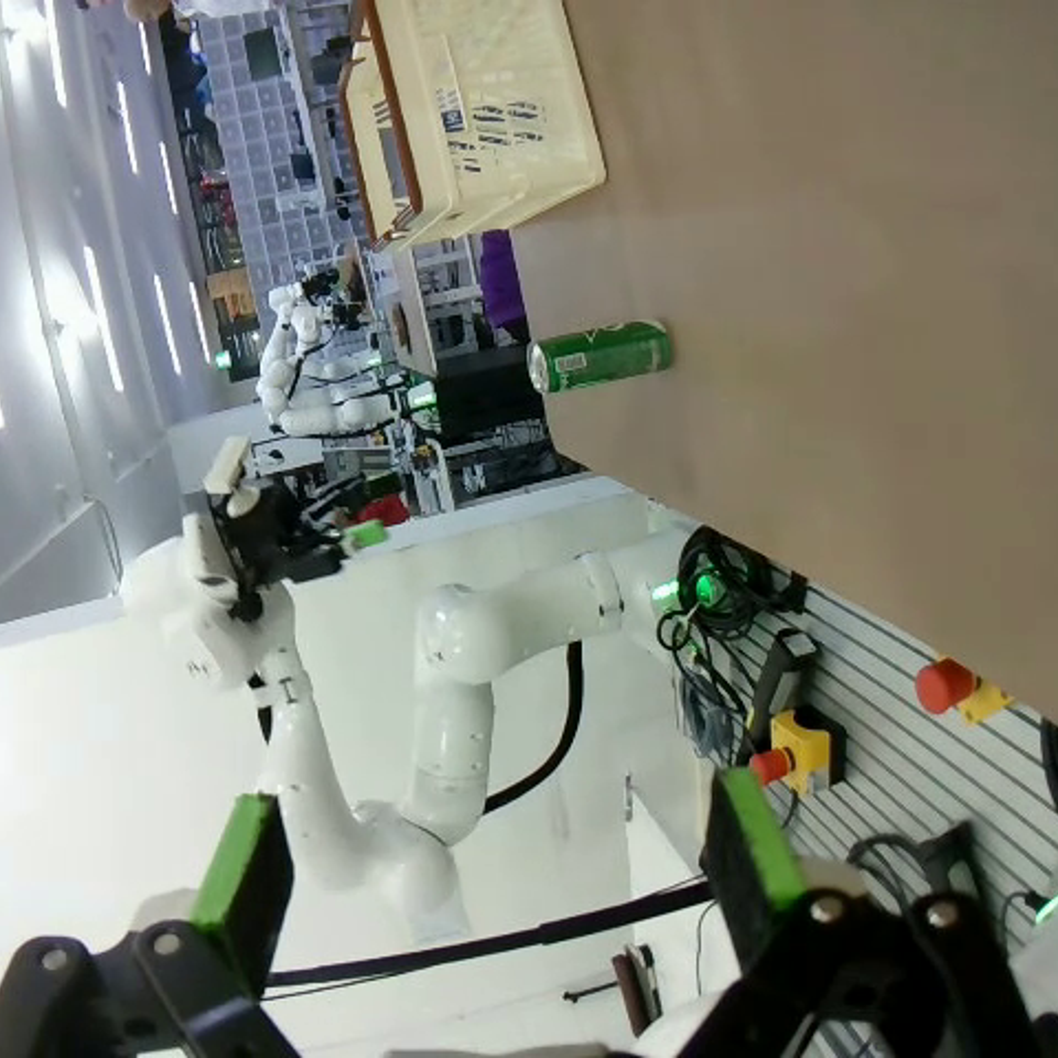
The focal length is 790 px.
Set the gripper width for the can @ (596, 355): how wide is it? Round it. Answer: 5cm
distance camera the basket @ (470, 100)
Round it. Answer: 70cm
